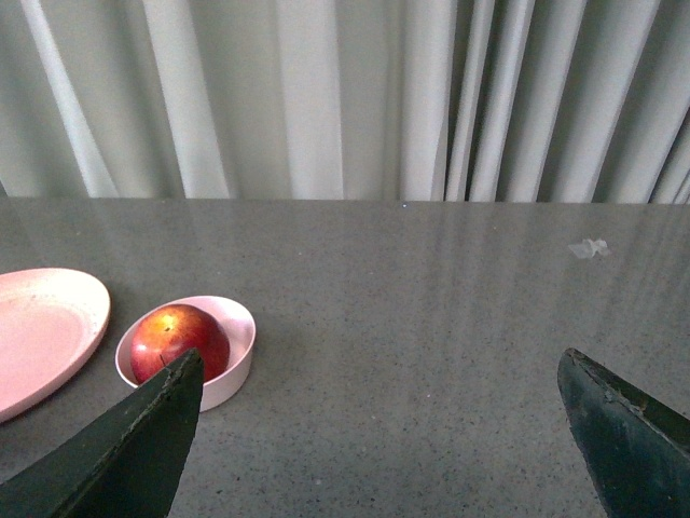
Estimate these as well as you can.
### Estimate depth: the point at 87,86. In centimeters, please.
Maybe 63.9 centimeters.

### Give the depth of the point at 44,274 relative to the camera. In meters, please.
Around 0.512 meters.

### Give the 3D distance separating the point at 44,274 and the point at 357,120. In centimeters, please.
Roughly 46.8 centimeters in a straight line.

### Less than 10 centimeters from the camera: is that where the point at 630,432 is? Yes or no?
Yes.

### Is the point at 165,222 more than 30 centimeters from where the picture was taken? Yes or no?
Yes.

